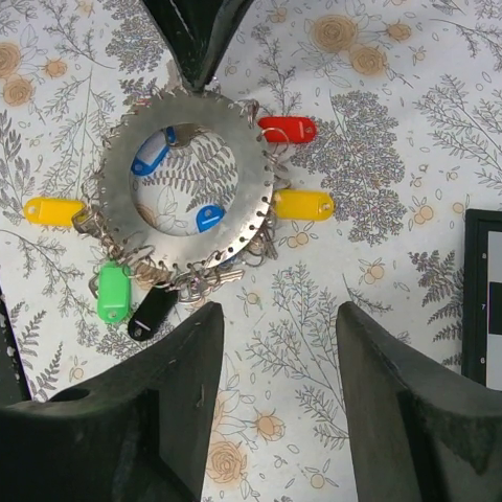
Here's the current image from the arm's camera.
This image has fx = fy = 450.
When handing tools across in bottom-to-top image order, which of the yellow tag at column 47, row 211 or the green key at column 112, row 307 passes over last?

the yellow tag

If the hand sits mid-frame, which side of it, left or right, has more room to spare because of the green key at column 112, row 307?

right

Which half of the photo could be discarded by mistake without losing the yellow tag at column 47, row 211, left or right?

right

Should someone behind the camera, looking the same way, grab the yellow tag at column 47, row 211 with their right or left hand if they want to reach across their body?

right

If you crop this photo from the bottom edge upward, is the green key at column 112, row 307 the last of the two to be cut away, compared with the red key at column 288, row 130?

no

If the image is covered over from the top downward, is the yellow tag at column 47, row 211 hidden before the red key at column 288, row 130?

no

